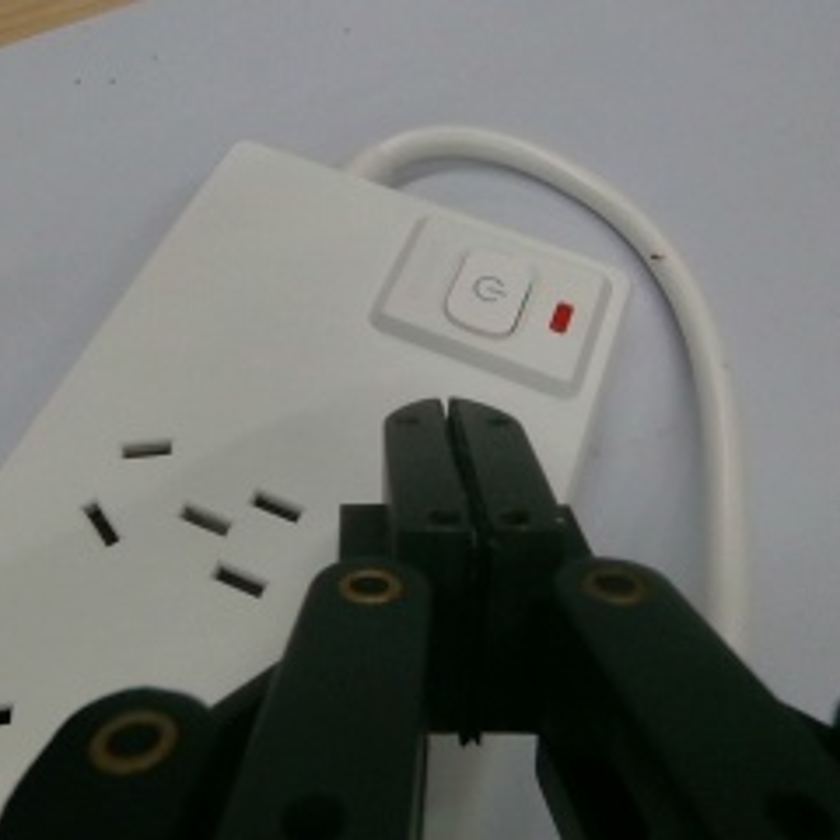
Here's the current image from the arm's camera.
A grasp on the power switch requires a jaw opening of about 13 millimeters.
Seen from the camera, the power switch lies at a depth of 137 millimeters.
